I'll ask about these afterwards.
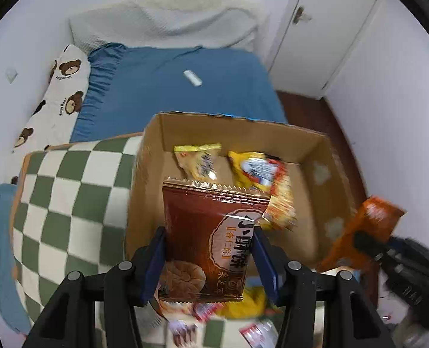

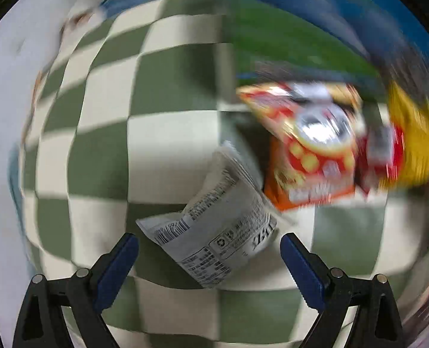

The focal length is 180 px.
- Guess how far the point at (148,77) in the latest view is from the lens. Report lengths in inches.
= 5.7
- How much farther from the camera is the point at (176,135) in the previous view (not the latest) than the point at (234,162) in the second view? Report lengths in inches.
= 7.4
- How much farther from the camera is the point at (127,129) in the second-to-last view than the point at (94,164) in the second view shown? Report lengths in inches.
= 24.5
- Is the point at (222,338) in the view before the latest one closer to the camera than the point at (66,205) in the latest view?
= no
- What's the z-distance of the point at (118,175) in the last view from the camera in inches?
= 5.4
